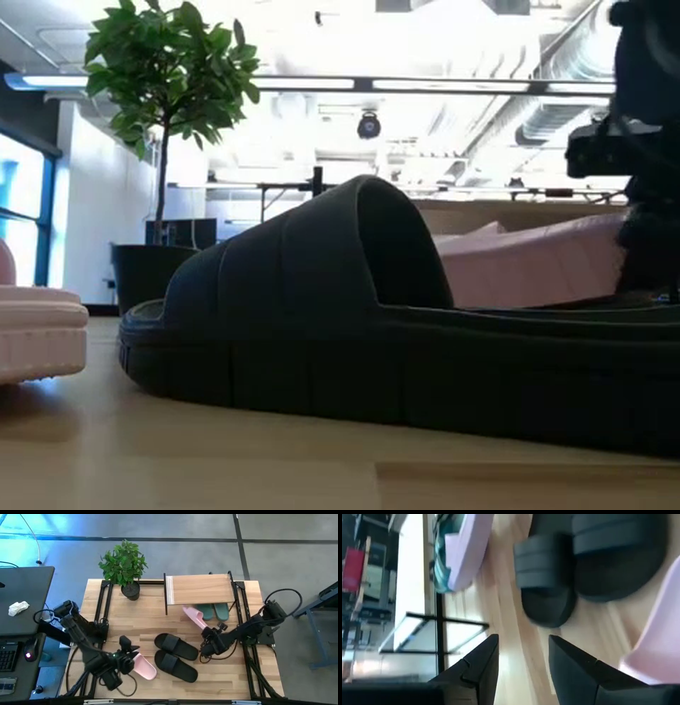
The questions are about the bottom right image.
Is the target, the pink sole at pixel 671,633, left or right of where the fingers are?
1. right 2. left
1
